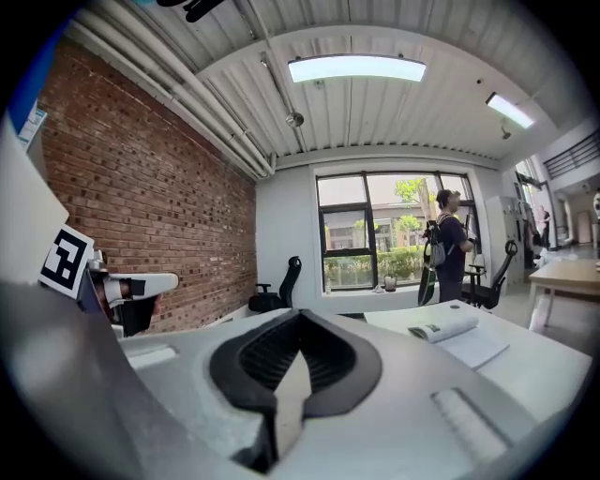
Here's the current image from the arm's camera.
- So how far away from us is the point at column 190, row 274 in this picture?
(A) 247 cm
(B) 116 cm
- B
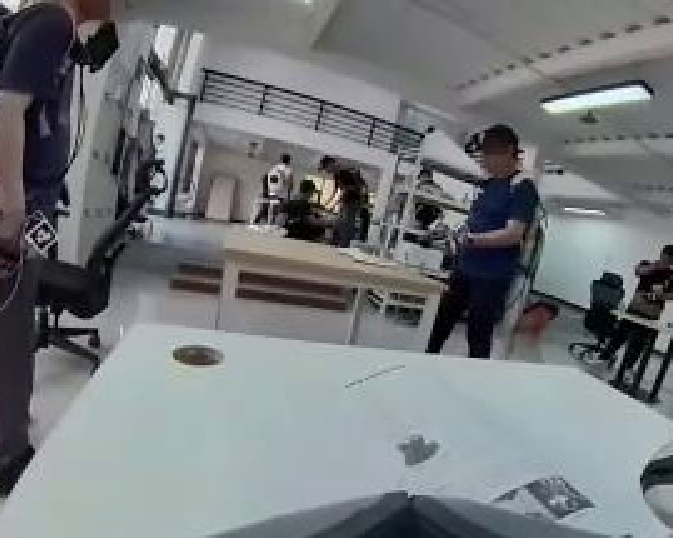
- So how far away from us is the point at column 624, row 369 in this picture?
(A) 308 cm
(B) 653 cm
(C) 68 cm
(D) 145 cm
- A
